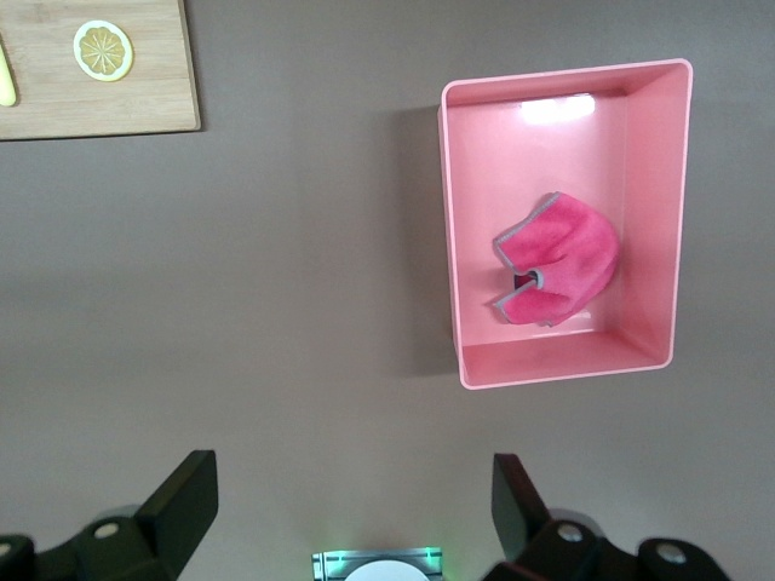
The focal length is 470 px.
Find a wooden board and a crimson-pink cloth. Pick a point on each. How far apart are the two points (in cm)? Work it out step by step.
Wooden board: at (63, 103), depth ≈ 51.0 cm
Crimson-pink cloth: at (561, 253), depth ≈ 56.1 cm
Offset across the image ≈ 58.7 cm
Depth offset = 56.1 - 51.0 = 5.1 cm
Distance = √(offset across the image² + depth offset²) = √(58.7² + 5.1²) = 58.9 cm
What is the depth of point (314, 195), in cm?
55.8
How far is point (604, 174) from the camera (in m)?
0.57
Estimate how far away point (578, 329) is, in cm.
62.0
